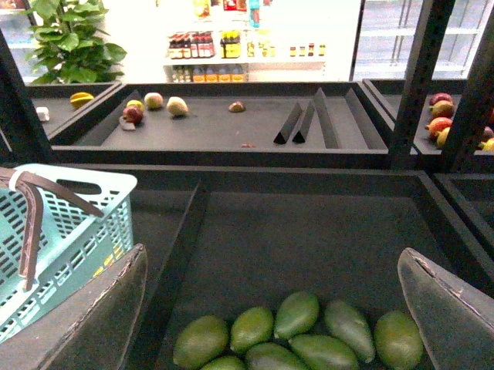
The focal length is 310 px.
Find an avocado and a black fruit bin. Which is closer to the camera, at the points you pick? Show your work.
Avocado: at (323, 352), depth ≈ 43.9 cm
Black fruit bin: at (294, 125), depth ≈ 121.3 cm
Compare the depths: 43.9 < 121.3
Answer: avocado
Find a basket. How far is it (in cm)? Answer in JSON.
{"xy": [81, 243], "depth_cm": 42.3}
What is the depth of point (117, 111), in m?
1.343
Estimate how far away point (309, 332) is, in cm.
49.2
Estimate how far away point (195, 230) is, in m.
0.703
